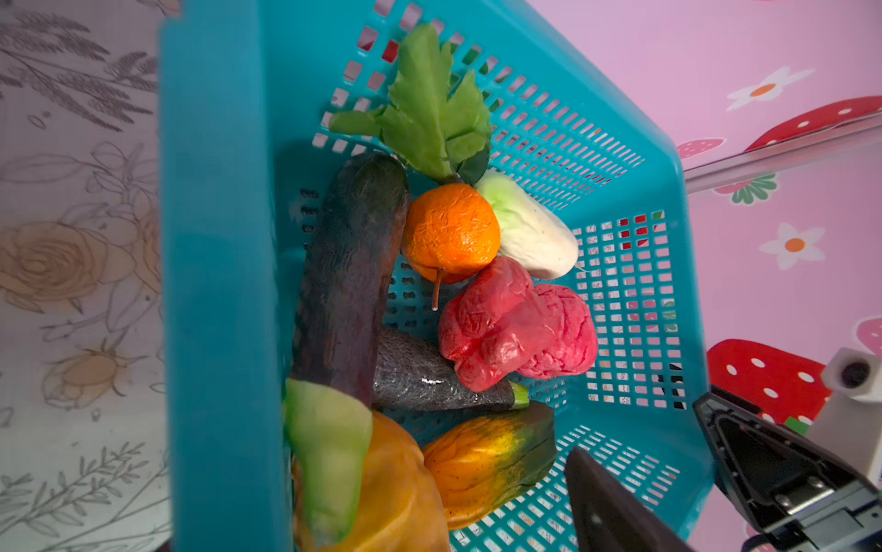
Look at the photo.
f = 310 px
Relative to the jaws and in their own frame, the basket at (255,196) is 1 in to the left, 3 in up and 0 in forward.
